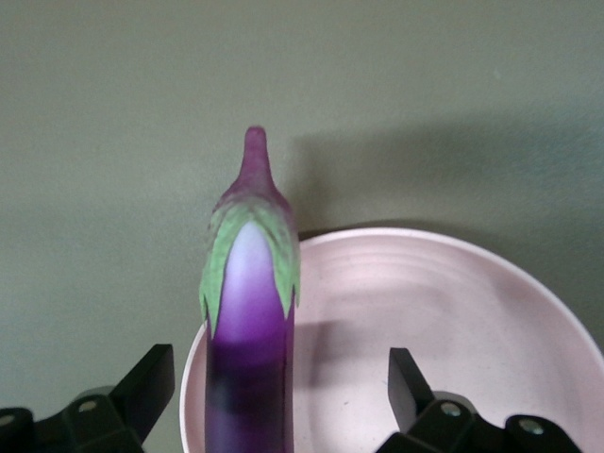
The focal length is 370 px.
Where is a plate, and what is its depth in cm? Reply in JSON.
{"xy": [489, 337], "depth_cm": 17.1}
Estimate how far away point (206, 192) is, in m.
0.195
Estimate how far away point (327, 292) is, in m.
0.182
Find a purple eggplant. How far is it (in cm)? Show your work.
Pixel: (250, 278)
Edges: (200, 290), (298, 290)
Size in pixels = 298 − 200 = 98 px
True size ≈ 3.7 cm
Depth = focal length × true size / size in pixels = 370 × 3.7 / 98 = 14.0 cm
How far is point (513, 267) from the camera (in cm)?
15.2
